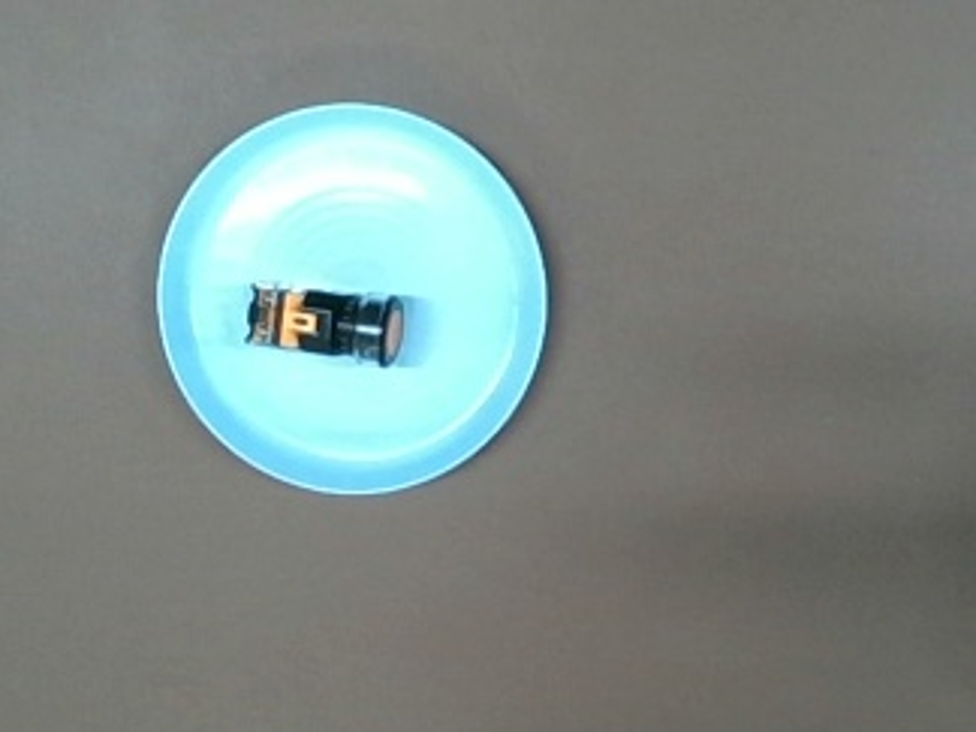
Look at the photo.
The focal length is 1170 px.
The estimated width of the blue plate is 7.4 inches.
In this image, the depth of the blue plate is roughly 22.2 inches.
